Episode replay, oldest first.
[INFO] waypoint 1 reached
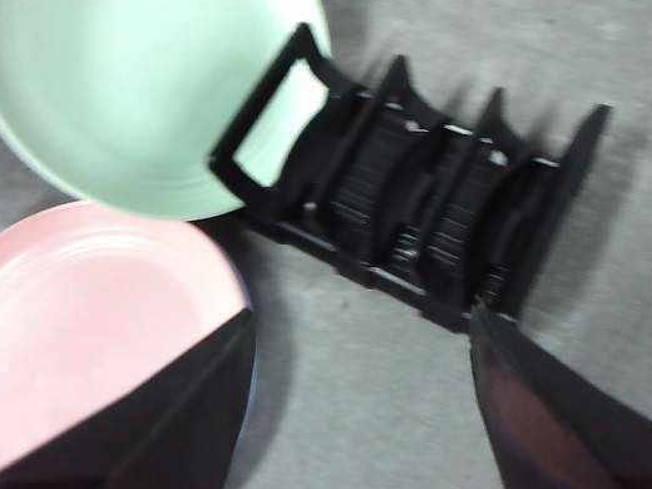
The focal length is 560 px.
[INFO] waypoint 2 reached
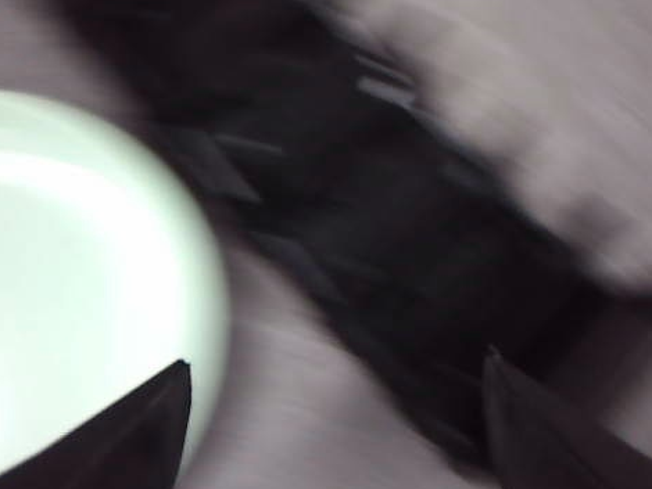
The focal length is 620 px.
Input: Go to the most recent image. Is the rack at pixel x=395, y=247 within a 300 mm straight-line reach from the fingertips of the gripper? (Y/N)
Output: Y
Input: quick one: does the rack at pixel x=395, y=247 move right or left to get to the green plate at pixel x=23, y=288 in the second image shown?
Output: left
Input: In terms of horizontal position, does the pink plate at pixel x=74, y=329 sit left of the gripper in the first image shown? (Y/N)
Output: Y
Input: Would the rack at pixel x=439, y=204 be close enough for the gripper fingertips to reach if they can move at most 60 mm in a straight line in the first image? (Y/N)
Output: N
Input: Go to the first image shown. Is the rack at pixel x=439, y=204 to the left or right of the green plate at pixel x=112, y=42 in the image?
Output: right
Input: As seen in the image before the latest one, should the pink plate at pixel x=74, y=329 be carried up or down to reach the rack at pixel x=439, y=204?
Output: up
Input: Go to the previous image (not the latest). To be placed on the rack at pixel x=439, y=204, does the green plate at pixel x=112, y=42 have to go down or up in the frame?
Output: down
